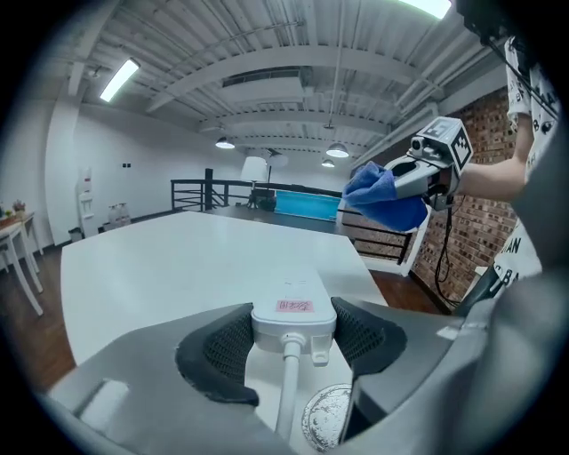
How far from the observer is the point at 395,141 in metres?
2.08

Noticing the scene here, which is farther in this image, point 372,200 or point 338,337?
point 372,200

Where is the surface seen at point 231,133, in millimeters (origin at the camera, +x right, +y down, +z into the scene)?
(-2059, -3504, 4118)

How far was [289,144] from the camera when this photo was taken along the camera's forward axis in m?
4.34

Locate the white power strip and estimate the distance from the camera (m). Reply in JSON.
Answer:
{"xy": [295, 316], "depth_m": 0.084}

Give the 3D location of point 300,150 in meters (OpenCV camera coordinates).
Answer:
(0.520, -3.024, 4.741)

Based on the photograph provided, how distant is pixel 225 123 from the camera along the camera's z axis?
3135 millimetres

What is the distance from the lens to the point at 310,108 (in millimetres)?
2570

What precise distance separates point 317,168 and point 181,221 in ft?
16.94

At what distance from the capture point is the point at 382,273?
1.53 m

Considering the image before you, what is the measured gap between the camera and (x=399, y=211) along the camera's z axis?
171mm

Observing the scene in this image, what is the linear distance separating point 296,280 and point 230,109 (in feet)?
14.75

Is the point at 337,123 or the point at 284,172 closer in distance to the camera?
the point at 337,123

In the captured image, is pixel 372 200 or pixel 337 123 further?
pixel 337 123

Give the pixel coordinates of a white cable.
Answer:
(286, 391)

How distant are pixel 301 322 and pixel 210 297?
15.1 centimetres

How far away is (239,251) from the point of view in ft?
1.01

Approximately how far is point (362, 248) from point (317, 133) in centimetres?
390.6

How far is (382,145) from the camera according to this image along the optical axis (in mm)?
2606
